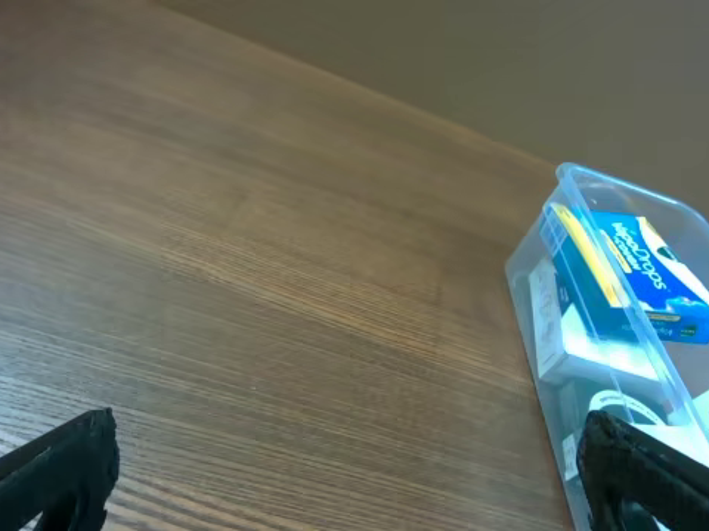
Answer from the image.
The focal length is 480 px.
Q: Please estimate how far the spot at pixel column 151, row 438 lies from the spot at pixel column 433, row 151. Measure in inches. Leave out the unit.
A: 16.0
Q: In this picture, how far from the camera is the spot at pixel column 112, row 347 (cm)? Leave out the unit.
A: 24.5
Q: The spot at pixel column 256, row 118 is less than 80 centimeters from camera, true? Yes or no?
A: Yes.
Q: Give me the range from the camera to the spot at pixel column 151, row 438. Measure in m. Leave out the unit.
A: 0.220
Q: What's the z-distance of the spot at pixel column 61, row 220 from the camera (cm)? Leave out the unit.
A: 29.1
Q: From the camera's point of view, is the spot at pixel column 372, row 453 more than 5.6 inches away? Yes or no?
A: Yes.
